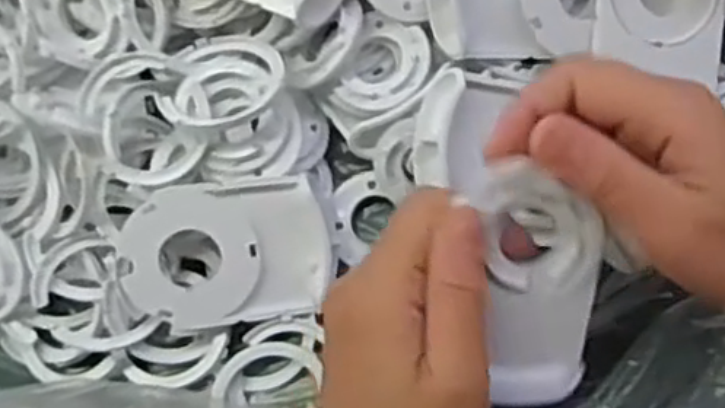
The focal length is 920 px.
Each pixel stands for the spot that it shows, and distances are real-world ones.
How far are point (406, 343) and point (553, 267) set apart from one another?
2.41 inches

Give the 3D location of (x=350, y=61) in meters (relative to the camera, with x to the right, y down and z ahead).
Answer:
(-0.003, -0.059, 0.398)

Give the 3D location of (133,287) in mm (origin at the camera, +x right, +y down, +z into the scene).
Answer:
(-88, 34, 385)

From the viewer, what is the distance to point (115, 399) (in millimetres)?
379

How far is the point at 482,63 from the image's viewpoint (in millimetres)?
395

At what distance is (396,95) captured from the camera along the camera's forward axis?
0.391m

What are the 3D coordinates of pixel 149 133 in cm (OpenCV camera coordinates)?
(-8.5, -2.8, 40.7)

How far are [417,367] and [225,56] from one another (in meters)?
0.174

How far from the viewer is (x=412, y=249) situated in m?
0.301

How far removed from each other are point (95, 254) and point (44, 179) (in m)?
0.035

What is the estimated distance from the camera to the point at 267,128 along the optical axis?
0.388 m

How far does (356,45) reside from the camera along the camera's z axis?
0.398 metres

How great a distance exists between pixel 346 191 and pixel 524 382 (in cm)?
13.4

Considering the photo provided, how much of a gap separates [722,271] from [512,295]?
0.235 ft

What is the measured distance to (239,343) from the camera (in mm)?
399

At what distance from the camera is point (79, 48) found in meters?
0.409

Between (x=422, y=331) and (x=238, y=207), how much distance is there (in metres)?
0.123

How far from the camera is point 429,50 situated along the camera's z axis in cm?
39.3
